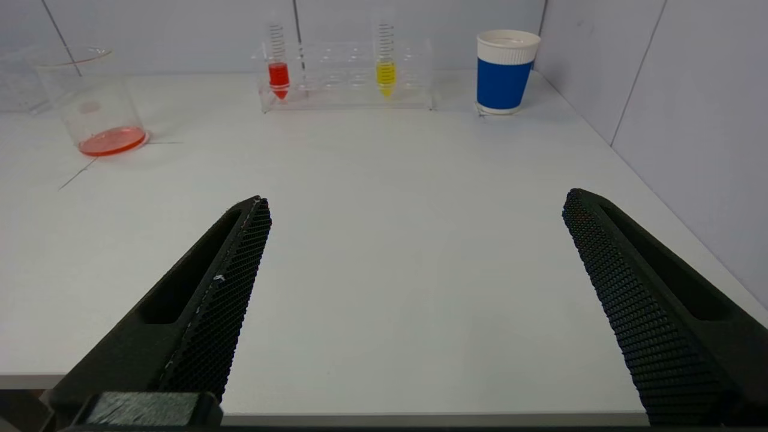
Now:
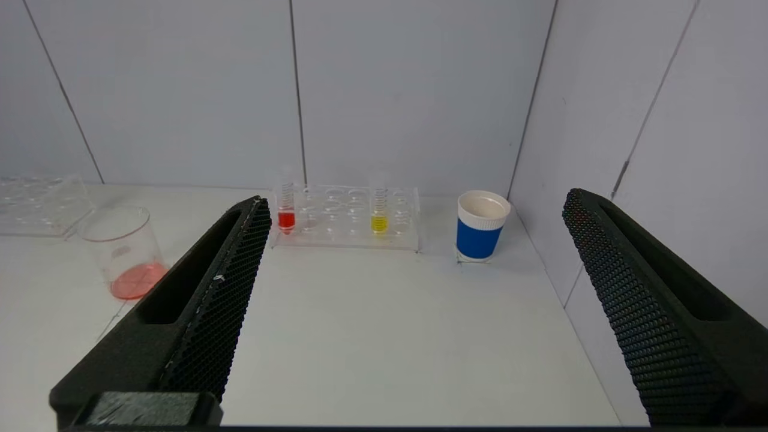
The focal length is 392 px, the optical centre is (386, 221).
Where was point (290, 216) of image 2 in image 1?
[283, 71]
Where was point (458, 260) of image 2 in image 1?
[480, 114]
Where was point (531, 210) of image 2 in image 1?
[562, 62]
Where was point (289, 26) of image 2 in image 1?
out of view
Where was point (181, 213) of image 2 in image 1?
[163, 92]
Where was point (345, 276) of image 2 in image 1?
[348, 130]
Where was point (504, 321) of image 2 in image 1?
[539, 159]
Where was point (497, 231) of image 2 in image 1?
[526, 67]
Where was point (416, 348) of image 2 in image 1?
[435, 182]
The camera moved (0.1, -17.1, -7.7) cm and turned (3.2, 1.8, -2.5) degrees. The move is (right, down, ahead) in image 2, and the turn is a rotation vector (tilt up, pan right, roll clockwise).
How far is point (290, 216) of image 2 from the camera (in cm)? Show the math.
Same point in image 1: (283, 71)
Lens distortion: small
Corrected for the turn = (283, 71) rotated by (-3.2, -1.8, 2.5) degrees = (278, 90)
Disparity in y = 90 - 216 = -126 px
Pixels from centre = 90 - 221 = -131 px
Depth = (focal length * move down - pixels from centre * move ahead) / disparity = (392 * (-17.1) - (-131) * (-7.7)) / (-126) = (-6703.2 - 1008.7) / (-126) = -7711.9 / (-126) = 61.2 cm
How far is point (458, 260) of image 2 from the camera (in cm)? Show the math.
Same point in image 1: (480, 114)
Lens distortion: small
Corrected for the turn = (480, 114) rotated by (-3.2, -1.8, 2.5) degrees = (470, 142)
Disparity in y = 142 - 260 = -118 px
Pixels from centre = 142 - 221 = -79 px
Depth = (focal length * move down - pixels from centre * move ahead) / disparity = (392 * (-17.1) - (-79) * (-7.7)) / (-118) = (-6703.2 - 608.3) / (-118) = -7311.5 / (-118) = 62.0 cm
